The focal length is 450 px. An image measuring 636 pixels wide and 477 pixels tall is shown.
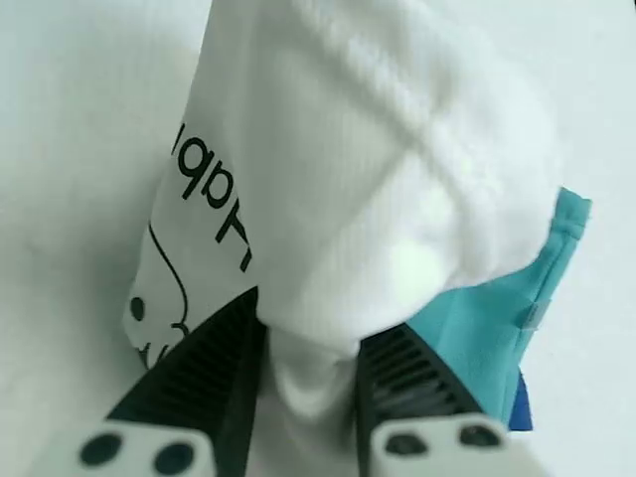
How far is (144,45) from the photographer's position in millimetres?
246

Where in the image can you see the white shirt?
(339, 168)

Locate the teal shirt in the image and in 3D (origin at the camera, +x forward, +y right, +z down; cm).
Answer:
(498, 319), at (19.8, 7.5, 3.5)

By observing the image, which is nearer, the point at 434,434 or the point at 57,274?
the point at 434,434

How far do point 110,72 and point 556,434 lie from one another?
1.122ft

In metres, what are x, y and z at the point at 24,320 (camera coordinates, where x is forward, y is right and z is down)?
(0.206, -0.140, 0.037)

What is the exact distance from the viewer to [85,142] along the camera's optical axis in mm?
228

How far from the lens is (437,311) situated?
0.197m

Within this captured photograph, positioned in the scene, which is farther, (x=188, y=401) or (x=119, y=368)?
(x=119, y=368)

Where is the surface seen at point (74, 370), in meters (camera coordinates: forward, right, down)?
(0.209, -0.118, 0.061)

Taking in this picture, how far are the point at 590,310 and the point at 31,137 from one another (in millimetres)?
356

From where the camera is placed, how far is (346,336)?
9.7 cm

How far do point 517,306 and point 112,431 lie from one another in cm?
17.3

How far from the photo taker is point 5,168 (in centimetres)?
21.5

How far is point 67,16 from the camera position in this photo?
0.236 m

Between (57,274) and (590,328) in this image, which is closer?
(57,274)

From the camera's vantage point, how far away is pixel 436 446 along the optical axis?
2.89 inches

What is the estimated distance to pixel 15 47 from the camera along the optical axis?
0.740 ft
